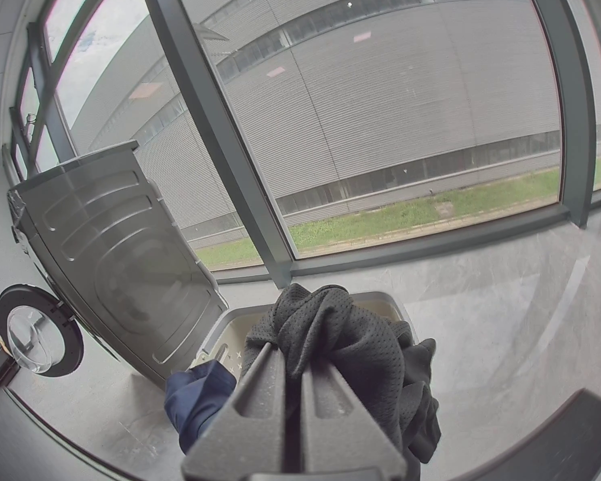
Which sits in front relative to the camera, point (422, 122) or point (185, 187)?
=> point (422, 122)
Which sits further from the lens, point (392, 264) or point (404, 48)?
=> point (392, 264)
Which is closer to the camera if you compare point (205, 150) and point (156, 264)?
=> point (156, 264)
Any idea how far point (404, 48) is from point (185, 187)? No need to be exact.
=> 47 in
How far into the scene is point (366, 257), counting from the camera? No need to be exact.
=> 37 in
